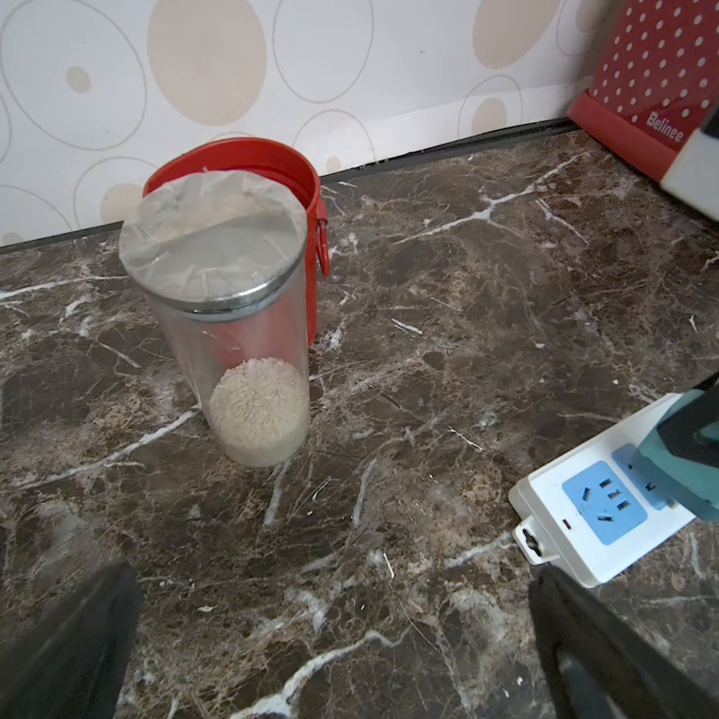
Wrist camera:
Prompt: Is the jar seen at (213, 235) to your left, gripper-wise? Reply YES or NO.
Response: YES

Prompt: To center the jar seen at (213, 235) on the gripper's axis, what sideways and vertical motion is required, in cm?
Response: 4.3 centimeters left / 5.9 centimeters up

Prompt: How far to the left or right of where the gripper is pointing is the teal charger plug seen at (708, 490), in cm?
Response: 17.5 centimeters right

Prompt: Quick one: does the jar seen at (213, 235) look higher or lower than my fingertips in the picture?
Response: higher

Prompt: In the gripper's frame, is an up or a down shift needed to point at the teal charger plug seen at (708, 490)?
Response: down

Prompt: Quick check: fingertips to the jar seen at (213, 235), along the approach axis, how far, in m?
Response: 0.089 meters

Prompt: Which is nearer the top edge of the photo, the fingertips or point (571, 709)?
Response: the fingertips

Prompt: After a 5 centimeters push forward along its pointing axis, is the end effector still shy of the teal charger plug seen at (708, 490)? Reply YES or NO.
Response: YES

